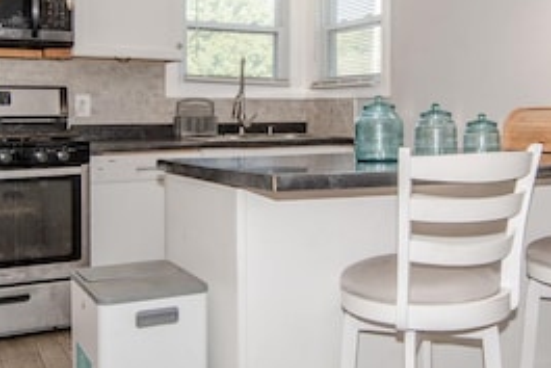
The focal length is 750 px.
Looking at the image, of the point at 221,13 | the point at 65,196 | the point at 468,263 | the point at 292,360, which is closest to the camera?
the point at 468,263

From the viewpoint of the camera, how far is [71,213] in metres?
3.80

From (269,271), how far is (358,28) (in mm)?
2862

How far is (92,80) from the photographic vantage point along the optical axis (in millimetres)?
4510

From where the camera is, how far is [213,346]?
2218 mm

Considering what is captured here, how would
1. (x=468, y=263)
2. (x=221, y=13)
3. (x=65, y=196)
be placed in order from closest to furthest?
(x=468, y=263) < (x=65, y=196) < (x=221, y=13)

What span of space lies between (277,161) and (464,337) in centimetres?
76

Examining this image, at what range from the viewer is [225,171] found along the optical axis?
197cm

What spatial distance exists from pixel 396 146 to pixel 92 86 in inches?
109

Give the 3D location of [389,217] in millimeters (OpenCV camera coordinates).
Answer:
(344, 96, 2236)

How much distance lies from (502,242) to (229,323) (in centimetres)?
77

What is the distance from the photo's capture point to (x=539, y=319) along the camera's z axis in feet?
8.50

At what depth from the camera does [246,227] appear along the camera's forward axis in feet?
6.63

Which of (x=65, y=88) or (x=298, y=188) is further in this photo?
(x=65, y=88)

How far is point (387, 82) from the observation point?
14.0 feet

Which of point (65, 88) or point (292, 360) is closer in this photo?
point (292, 360)

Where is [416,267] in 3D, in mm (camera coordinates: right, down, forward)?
(381, 220, 2013)

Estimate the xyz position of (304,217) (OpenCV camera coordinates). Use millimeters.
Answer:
(83, 89, 2102)

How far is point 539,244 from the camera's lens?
2.35m

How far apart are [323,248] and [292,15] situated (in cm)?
321

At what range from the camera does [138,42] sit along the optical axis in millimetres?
4340

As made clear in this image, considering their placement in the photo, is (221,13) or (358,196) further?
(221,13)

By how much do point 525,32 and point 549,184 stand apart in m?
1.11
